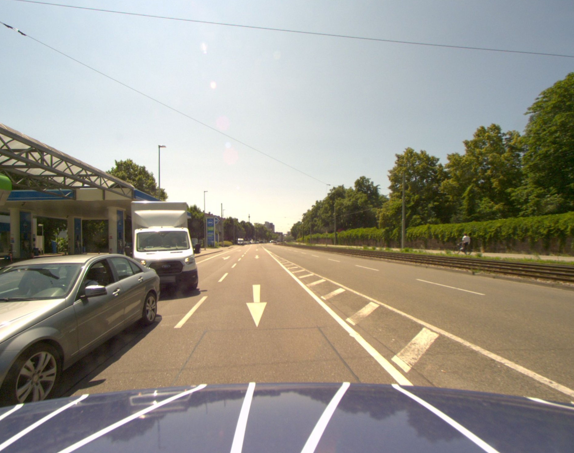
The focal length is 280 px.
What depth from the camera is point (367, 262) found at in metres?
20.4

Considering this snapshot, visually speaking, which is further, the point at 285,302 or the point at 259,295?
the point at 259,295

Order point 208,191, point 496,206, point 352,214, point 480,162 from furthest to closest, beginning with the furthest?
point 352,214
point 208,191
point 480,162
point 496,206

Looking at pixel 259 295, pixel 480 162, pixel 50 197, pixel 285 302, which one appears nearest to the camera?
pixel 285 302

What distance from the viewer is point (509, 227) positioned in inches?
1004

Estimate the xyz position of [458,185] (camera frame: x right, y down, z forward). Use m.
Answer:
(21.24, -5.02, 38.72)

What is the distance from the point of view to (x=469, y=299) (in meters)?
8.05

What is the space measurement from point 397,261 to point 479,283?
33.9 ft

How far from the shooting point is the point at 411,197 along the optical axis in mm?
43332

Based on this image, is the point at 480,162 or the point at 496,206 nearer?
the point at 496,206

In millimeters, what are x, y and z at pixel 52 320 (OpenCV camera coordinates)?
(-2595, 1037, 2705)

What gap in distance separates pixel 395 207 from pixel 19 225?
44.8m

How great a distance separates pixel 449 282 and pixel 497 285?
1395mm

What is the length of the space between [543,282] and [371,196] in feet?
225

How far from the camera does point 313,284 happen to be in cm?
1040

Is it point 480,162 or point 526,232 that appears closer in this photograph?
point 526,232

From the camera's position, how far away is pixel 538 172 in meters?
25.4

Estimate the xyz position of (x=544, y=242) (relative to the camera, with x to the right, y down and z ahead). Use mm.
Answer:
(18542, 1311, 22947)

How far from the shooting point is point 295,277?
12.3 meters

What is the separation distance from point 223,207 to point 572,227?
194ft

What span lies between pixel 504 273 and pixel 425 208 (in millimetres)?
28706

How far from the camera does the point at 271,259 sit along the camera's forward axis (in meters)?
24.2

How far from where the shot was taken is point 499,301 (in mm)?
7874
